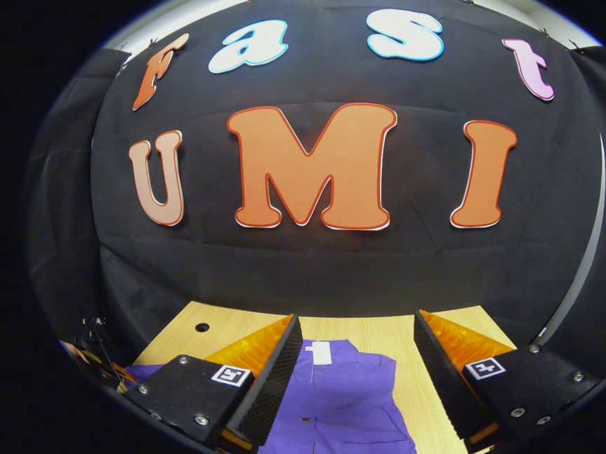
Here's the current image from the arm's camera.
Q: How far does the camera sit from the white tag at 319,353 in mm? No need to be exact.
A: about 534mm
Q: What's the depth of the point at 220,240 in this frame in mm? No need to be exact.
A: about 568mm
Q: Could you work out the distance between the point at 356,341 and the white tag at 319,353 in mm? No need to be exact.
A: about 119mm
